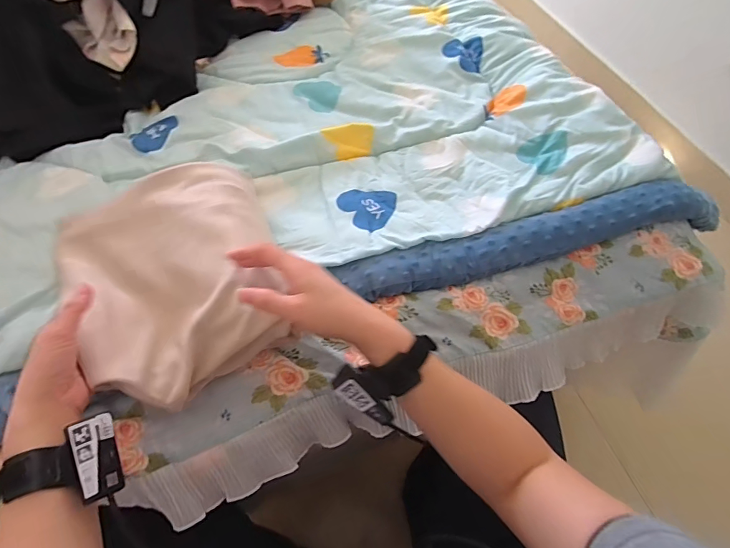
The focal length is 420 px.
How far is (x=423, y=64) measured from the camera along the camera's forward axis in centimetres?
77.1

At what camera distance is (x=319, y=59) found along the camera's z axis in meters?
0.805

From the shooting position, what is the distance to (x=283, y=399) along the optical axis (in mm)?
499

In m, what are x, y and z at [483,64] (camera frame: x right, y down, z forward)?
(0.218, -0.385, 0.786)

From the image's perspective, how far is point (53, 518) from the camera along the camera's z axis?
0.336 m

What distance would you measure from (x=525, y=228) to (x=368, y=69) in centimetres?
42.0

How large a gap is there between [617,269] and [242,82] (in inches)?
27.21

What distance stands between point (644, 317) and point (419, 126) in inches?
17.53

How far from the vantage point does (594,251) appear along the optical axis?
1.966ft

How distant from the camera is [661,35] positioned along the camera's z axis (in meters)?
1.451

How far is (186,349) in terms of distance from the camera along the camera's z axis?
461mm

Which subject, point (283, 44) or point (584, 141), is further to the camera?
point (283, 44)

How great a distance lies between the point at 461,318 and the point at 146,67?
2.289 ft

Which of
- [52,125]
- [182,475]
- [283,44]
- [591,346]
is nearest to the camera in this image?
[182,475]

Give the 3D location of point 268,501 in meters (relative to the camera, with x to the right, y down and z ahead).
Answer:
(-0.255, 0.603, 1.115)

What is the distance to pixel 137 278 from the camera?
19.73 inches

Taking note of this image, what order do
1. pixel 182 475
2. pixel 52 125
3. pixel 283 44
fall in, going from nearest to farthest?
pixel 182 475 < pixel 52 125 < pixel 283 44

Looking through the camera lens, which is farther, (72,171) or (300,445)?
(72,171)

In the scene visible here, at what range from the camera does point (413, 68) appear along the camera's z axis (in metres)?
0.770

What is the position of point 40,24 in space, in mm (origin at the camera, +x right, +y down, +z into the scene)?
(-518, -398, 679)

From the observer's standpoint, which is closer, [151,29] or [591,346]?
[591,346]

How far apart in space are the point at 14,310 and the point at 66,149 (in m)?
0.287

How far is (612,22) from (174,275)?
1962mm
